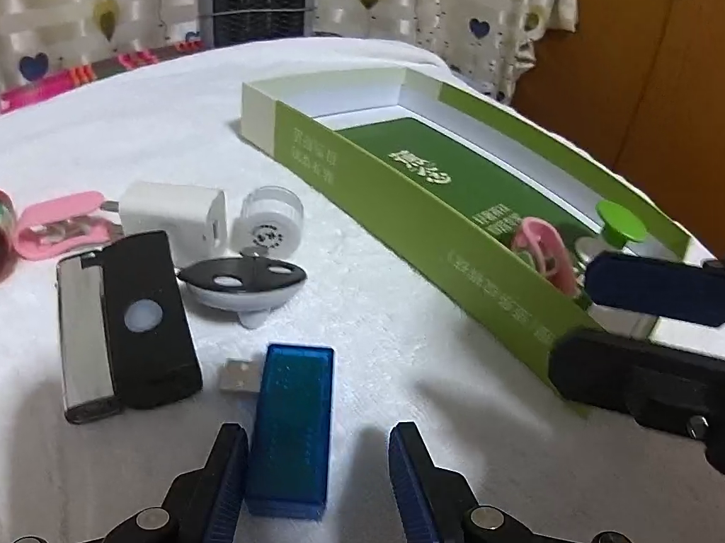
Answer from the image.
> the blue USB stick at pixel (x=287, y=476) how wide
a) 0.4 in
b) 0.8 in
b) 0.8 in
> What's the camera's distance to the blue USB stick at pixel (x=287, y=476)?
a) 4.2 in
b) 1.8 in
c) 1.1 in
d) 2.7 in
a) 4.2 in
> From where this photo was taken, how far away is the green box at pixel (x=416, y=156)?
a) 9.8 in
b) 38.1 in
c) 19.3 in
a) 9.8 in
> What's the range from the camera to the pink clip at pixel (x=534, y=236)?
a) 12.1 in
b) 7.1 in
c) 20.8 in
b) 7.1 in
